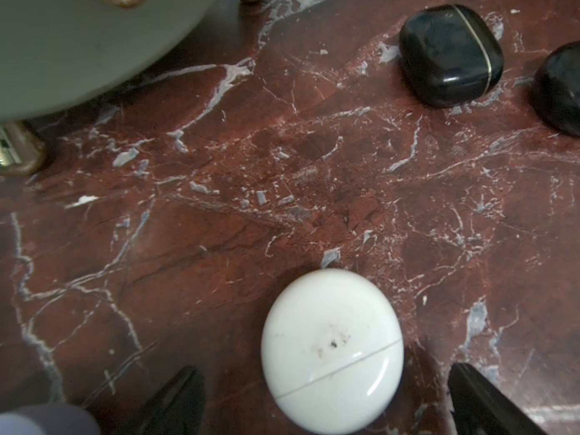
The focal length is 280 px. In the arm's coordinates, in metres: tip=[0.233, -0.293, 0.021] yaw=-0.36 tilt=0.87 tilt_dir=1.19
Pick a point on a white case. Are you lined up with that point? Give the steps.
White case: pixel (331, 352)
Spot straight below the gripper: (326, 375)
Gap right in the image ≈ 0.002 m
Gap up in the image ≈ 0.007 m
Image right, in the arm's axes = (cos(yaw), sin(yaw)) = (cos(-0.36), sin(-0.36)) = (0.936, -0.352)
Image up, in the arm's axes = (-sin(yaw), cos(yaw)) = (0.352, 0.936)
Move = gap right × image right + gap up × image up = 0.002 × (0.936, -0.352) + 0.007 × (0.352, 0.936) = (0.004, 0.006) m
New position = tip + move = (0.233, -0.293) + (0.004, 0.006) = (0.237, -0.287) m
Length of the move = √(0.004² + 0.006²) = 0.007 m
Lined up (within 0.02 m)? 0.007 < 0.02, so yes
